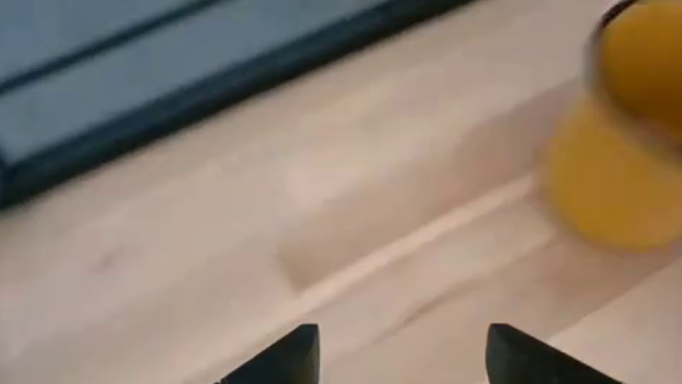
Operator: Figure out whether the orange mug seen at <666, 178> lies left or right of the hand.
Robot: right
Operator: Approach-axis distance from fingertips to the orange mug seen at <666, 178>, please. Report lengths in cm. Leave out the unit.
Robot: 12.7
